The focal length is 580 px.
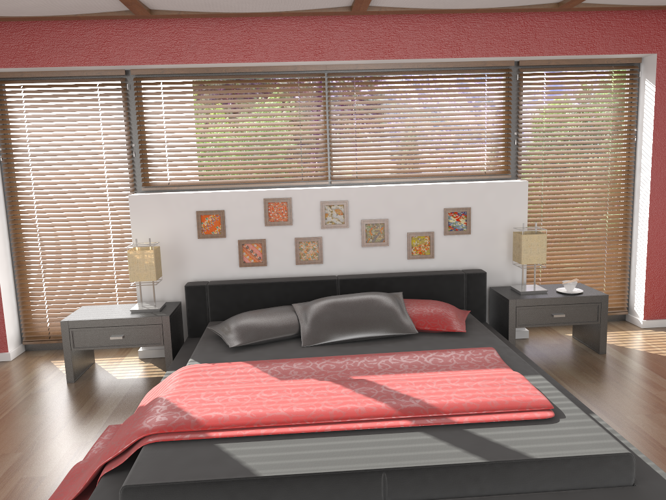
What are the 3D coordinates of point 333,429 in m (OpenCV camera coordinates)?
(0.00, 0.72, 2.32)

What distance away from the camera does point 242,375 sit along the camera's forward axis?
291 cm

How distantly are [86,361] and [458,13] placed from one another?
11.8 ft

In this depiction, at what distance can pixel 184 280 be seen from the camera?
4.20m

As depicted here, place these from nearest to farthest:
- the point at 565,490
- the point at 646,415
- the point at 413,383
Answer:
the point at 565,490 < the point at 413,383 < the point at 646,415

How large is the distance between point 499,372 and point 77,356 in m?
2.75

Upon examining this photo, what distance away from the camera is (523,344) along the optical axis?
4283 millimetres

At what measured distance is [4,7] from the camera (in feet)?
10.9

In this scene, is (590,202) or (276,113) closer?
(276,113)

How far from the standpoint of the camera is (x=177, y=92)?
427 centimetres

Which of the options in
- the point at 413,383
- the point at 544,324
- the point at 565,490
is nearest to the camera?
the point at 565,490

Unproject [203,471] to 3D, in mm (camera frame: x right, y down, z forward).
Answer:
(-463, 795, 2071)

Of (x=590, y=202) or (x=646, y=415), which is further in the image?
(x=590, y=202)

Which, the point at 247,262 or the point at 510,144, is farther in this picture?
the point at 510,144

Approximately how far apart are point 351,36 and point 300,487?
124 inches

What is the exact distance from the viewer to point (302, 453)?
2.18 metres

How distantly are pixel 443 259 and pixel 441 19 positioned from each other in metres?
1.73

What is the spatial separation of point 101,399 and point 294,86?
2567 mm

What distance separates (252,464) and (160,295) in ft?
7.72

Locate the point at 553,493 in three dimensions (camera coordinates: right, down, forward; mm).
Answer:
(792, 877, 2076)

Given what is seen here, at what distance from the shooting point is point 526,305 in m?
3.94

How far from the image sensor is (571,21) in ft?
13.8

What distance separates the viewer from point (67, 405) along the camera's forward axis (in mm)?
3455
